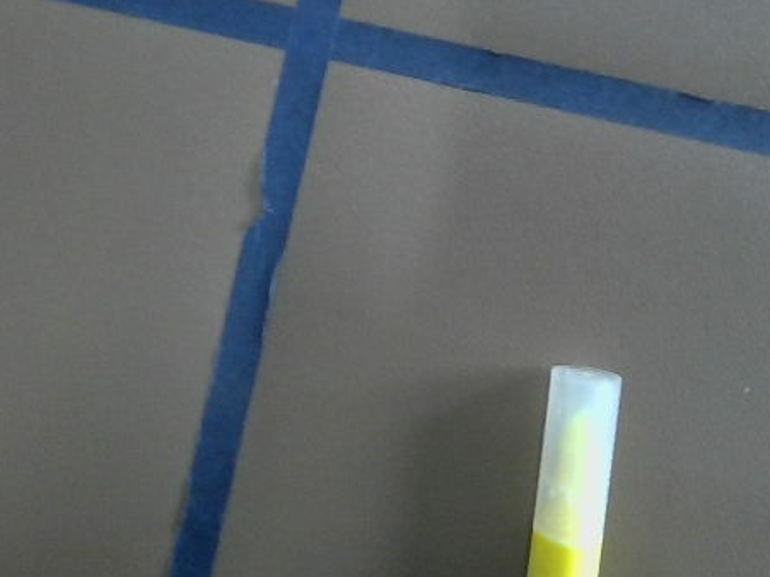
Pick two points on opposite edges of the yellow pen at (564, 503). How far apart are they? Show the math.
Physical size ≈ 1.5 cm
Edges: (537, 500), (605, 508)
Size in the image = √((605 − 537)² + (508 − 500)²) = 68 px
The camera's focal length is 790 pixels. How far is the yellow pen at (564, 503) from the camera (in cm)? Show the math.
Depth = focal length × physical size ÷ size in the image = 790 × 1.5 ÷ 68 = 17.4 cm
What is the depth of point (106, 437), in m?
0.18
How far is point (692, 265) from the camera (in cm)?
18.4
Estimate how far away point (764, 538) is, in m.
0.18
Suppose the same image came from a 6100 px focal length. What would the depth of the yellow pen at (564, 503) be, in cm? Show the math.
Depth = focal length × physical size ÷ size in the image = 6100 × 1.5 ÷ 68 = 134.6 cm
